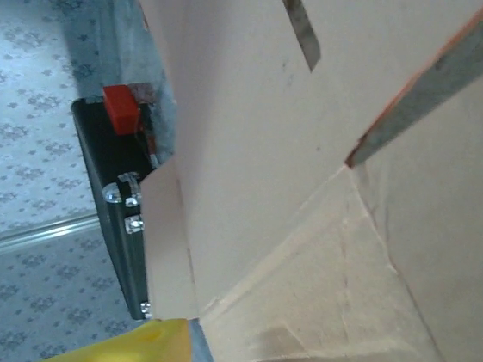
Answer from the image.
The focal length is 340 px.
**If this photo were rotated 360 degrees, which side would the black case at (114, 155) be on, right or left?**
left

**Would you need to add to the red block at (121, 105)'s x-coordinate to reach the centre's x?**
yes

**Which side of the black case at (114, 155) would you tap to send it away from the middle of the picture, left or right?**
right

